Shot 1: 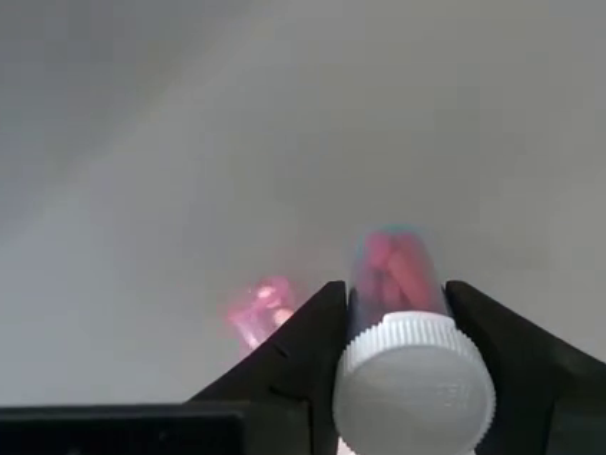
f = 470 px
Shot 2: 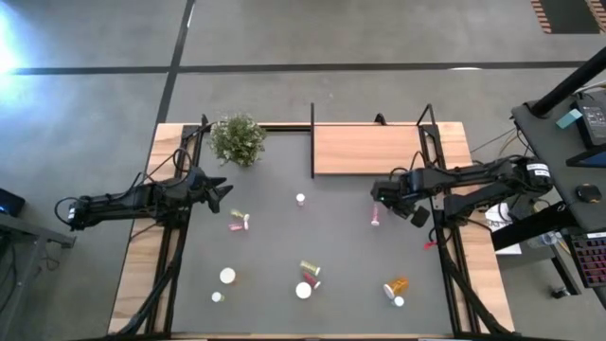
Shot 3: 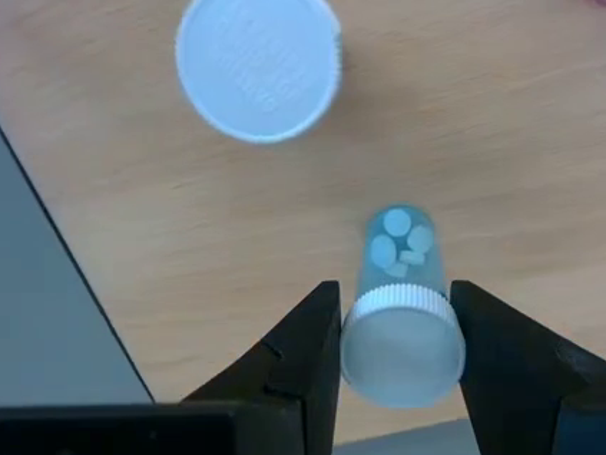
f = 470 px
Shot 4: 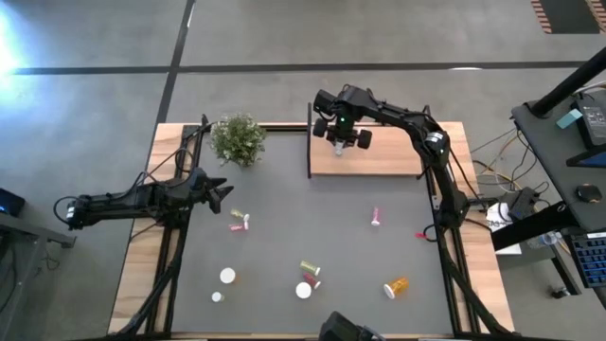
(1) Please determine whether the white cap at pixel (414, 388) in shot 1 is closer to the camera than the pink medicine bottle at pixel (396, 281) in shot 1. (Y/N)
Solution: Y
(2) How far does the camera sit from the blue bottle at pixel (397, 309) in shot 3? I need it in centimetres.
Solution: About 9.0 centimetres
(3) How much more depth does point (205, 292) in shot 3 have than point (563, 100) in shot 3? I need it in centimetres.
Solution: About 5.1 centimetres
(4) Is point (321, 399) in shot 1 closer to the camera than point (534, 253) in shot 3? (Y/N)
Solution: Y
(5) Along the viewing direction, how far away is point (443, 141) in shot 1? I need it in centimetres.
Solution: About 14.3 centimetres
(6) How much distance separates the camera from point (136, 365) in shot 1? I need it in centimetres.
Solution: About 19.6 centimetres
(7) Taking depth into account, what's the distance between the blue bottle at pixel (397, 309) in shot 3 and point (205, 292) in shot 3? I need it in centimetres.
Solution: About 10.3 centimetres
